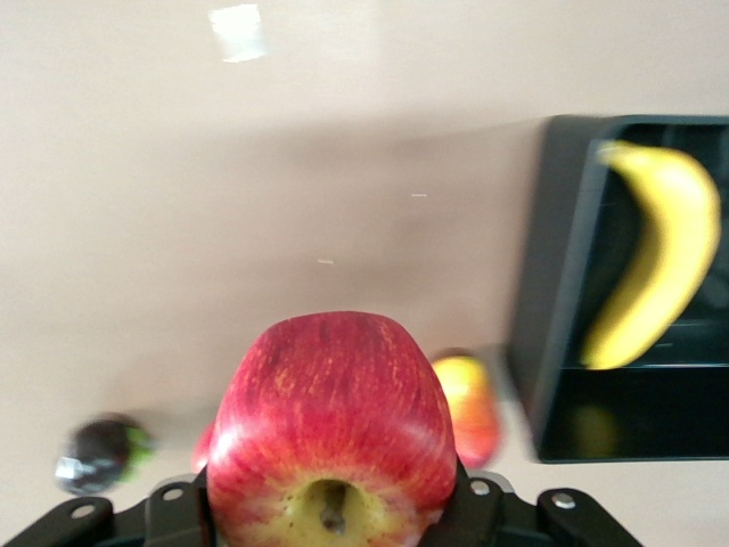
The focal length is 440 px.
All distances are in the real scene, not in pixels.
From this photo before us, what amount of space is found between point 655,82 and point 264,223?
11.63 inches

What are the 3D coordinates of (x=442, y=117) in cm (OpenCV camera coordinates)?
(5.2, -11.2, 30.8)

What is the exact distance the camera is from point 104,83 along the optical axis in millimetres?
290

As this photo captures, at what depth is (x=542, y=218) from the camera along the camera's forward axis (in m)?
0.306

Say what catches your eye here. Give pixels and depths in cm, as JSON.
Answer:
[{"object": "apple", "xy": [330, 426], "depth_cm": 9.7}]

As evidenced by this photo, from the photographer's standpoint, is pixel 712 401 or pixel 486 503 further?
pixel 712 401

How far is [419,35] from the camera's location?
28.5 cm

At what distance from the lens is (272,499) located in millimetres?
102

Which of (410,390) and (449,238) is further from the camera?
(449,238)

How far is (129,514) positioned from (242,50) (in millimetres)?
272

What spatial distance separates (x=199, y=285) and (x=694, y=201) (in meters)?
0.371

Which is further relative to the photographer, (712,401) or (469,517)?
(712,401)

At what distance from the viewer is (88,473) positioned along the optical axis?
1.226 ft

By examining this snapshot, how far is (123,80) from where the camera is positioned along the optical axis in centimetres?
29.0

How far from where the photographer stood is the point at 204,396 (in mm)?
408

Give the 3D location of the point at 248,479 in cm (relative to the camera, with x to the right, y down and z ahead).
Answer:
(-2.7, 4.6, 10.0)

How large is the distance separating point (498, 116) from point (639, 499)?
46.2 centimetres

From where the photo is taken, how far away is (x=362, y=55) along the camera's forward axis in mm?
289
